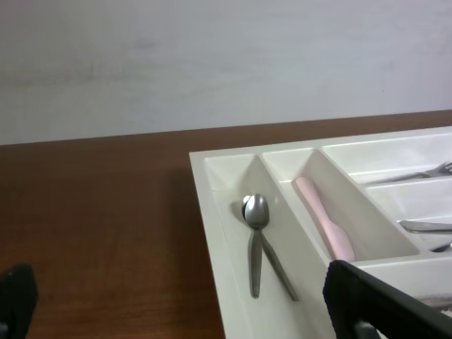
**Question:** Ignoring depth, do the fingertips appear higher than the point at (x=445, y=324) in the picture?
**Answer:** Yep.

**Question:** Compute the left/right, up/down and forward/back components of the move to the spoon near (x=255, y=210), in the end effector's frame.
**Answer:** The TCP reaches the spoon near (x=255, y=210) after a tool-frame translation of 8.6 cm to the right, 12.8 cm down and 23.1 cm forward.

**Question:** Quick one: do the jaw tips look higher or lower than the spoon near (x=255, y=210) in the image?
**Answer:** In the image, the jaw tips appear lower than the spoon near (x=255, y=210).

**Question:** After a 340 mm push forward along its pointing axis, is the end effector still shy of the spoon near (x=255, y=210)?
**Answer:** nope

